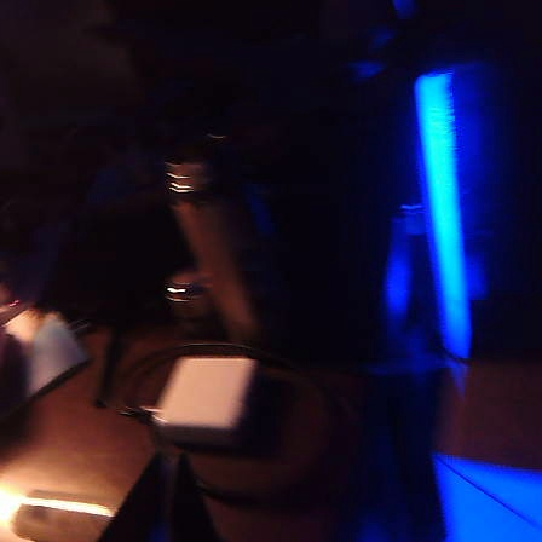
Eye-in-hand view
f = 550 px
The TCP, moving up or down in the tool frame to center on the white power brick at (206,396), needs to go 28.9 centimetres down.
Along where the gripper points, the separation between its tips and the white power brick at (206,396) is 29.1 centimetres.
